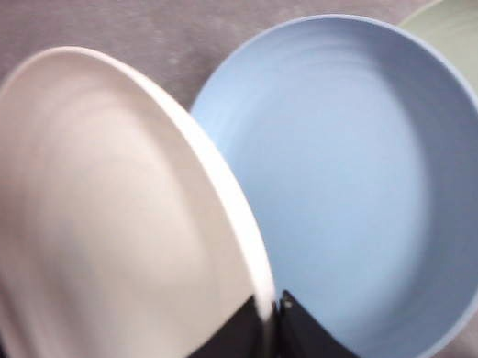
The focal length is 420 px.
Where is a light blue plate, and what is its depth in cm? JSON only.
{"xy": [357, 142], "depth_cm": 23.7}
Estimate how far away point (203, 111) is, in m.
0.268
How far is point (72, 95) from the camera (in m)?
0.158
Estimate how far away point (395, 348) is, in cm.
21.5
